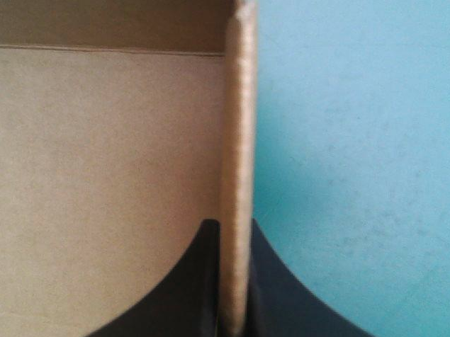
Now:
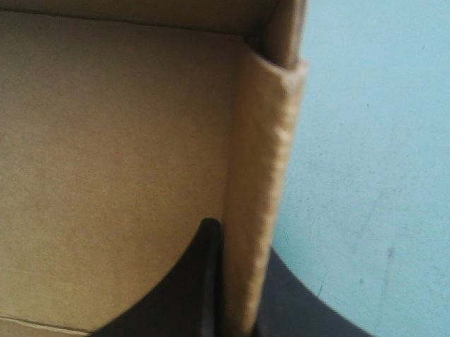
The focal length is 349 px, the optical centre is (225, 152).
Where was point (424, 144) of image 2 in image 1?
out of view
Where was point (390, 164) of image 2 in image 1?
[428, 209]
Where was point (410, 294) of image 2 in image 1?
out of view
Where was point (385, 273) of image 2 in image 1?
out of view
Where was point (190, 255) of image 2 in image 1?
on the gripper
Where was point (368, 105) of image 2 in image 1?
[411, 77]
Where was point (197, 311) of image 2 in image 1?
on the gripper
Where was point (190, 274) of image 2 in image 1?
on the gripper
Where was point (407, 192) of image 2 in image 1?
[448, 265]
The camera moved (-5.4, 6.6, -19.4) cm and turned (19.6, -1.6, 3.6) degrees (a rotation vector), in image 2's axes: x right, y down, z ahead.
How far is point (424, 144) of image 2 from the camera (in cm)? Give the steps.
Same point in image 1: out of view, so can't triangulate
Estimated depth ≈ 34.7 cm
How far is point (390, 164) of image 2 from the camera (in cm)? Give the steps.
Same point in image 1: (428, 209)
Lens distortion: small
Corrected for the turn = (428, 209) rotated by (-19.6, 1.6, -3.6) degrees = (475, 331)
Parallax in y = 331 − 164 = 167 px
Pixels from centre = 331 − 152 = 179 px
Depth = (focal length × move down − pixels from centre × move ahead) / parallax = (349 × 6.6 − 179 × (-19.4)) / 167 = (2303.4 − (-3472.6)) / 167 = 5776 / 167 = 34.6 cm
